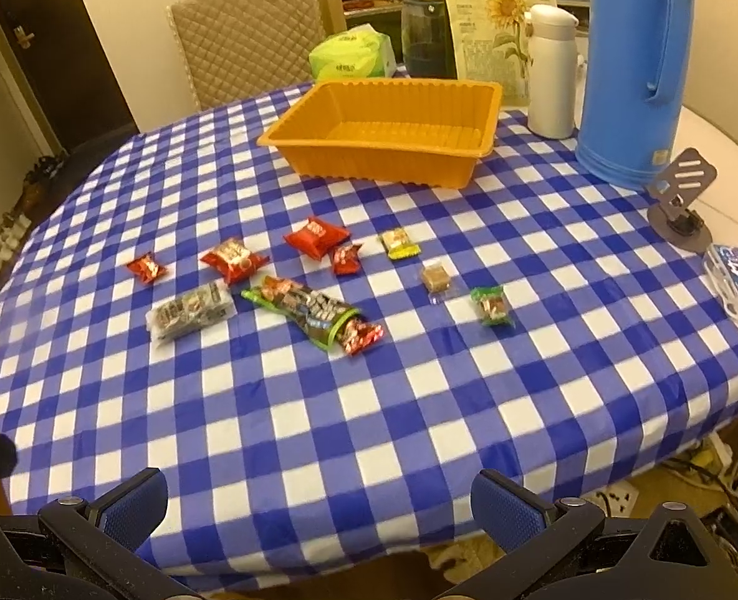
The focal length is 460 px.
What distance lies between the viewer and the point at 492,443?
12.21 inches

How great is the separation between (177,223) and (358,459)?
15.35 inches

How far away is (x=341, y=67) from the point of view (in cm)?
74.3

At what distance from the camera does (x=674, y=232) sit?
44.5 centimetres

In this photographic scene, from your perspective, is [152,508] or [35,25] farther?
[35,25]

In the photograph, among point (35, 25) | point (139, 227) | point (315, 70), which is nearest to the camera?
point (139, 227)

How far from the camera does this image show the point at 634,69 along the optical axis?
0.404 metres

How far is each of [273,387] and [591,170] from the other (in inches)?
18.13

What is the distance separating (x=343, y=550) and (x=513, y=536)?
23.2 cm

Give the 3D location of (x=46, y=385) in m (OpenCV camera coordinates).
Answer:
(-0.335, 0.080, 0.397)

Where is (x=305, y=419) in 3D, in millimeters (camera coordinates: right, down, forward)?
(-48, 90, 342)

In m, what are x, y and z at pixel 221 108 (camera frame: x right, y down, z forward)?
(-0.270, -0.375, 0.811)

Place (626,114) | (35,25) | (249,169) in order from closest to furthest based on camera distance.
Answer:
(626,114), (249,169), (35,25)

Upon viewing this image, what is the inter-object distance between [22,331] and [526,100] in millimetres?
782

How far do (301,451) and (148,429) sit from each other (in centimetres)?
13.8

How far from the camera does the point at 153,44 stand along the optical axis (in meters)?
1.289

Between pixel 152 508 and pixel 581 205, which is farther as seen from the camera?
pixel 581 205

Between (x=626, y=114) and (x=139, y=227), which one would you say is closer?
(x=626, y=114)

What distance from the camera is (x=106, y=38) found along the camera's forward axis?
4.017ft

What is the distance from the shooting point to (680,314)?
370mm

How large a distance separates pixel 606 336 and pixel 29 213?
3.011 m

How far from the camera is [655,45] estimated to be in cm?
36.6

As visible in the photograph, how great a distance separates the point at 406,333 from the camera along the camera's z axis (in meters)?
0.387
